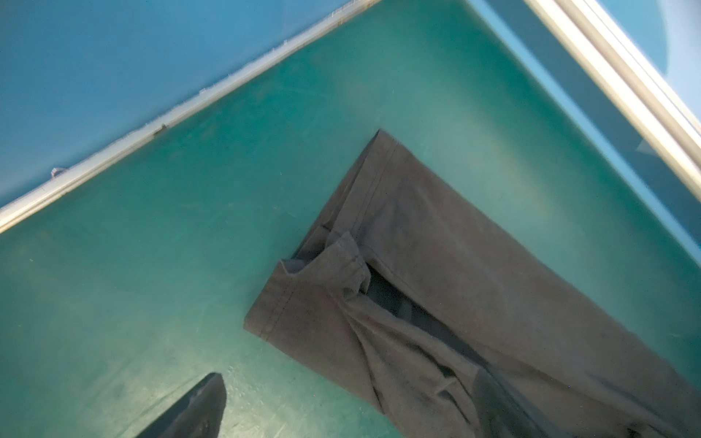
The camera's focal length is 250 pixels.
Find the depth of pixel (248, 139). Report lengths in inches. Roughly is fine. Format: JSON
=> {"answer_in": 9}
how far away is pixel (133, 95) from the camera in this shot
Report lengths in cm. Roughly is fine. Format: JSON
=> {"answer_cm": 21}
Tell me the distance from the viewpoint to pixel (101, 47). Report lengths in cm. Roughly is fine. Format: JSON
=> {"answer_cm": 17}
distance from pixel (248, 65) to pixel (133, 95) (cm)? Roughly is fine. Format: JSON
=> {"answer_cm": 10}
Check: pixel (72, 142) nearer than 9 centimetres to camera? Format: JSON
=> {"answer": false}
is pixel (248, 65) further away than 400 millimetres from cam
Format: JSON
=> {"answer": false}
